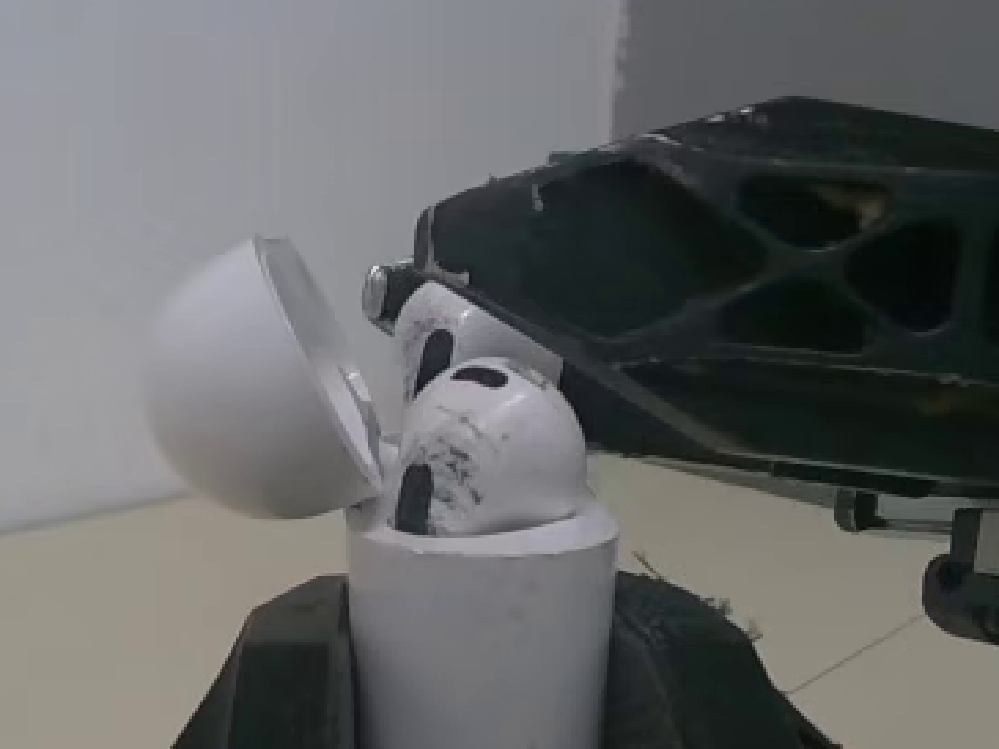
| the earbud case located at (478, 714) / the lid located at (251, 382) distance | 2.9 centimetres |
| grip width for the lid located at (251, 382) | 1.6 centimetres |
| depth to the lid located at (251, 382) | 7.6 centimetres |
